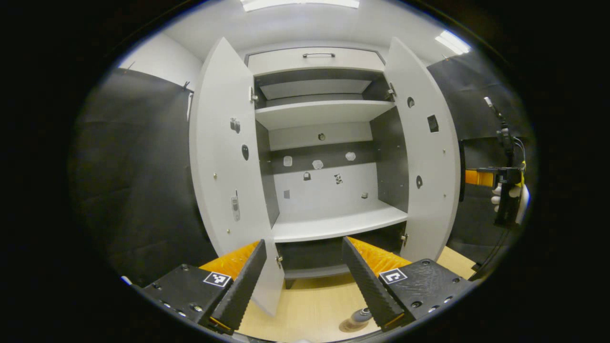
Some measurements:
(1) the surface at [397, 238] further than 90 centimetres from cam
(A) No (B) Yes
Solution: A
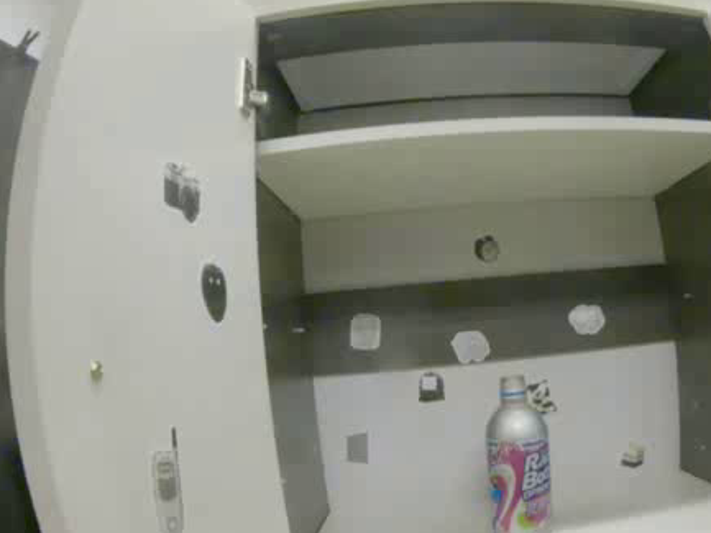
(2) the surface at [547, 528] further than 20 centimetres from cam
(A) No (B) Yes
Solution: B
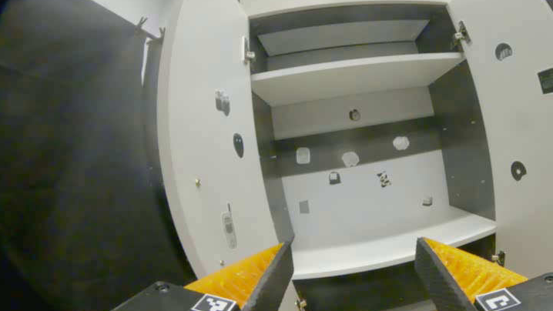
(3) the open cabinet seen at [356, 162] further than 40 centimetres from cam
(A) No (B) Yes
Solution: B
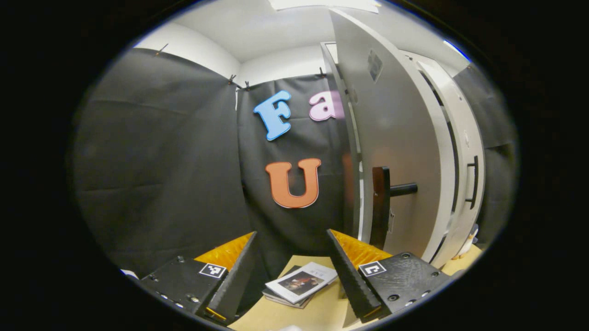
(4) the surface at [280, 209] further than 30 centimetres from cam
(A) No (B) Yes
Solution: B
